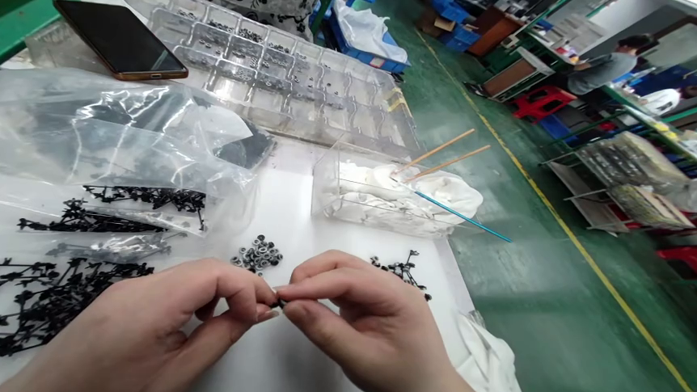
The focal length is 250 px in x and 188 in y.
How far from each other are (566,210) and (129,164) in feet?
13.762

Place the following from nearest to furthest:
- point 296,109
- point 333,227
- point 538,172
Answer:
point 333,227 → point 296,109 → point 538,172

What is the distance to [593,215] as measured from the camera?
12.038 ft

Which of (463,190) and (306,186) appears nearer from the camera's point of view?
(306,186)

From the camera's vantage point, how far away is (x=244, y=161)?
0.781 feet

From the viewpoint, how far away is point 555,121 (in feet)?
16.471

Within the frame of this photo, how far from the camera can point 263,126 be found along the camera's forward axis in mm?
338

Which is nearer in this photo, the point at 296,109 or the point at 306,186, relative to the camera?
the point at 306,186

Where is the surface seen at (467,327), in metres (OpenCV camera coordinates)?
(0.127, 0.194, 0.326)

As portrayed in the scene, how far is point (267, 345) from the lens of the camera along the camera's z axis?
0.200m

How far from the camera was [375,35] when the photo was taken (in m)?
1.474

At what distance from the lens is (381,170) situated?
36.0 centimetres

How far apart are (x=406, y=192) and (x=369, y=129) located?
0.579ft

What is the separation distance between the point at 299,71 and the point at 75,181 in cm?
42.7

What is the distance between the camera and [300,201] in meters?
0.310

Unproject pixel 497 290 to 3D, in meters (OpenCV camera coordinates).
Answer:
(0.868, 0.758, 1.807)

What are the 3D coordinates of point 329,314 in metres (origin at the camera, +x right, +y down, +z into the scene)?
(-0.012, 0.091, 0.149)

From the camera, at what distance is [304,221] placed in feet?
0.977

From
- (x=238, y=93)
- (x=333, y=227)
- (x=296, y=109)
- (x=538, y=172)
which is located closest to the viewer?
(x=333, y=227)

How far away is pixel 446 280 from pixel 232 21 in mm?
657

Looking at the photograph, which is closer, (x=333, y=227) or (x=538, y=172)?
(x=333, y=227)

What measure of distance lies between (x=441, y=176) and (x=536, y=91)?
4.960 metres

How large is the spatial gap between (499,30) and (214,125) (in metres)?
5.476
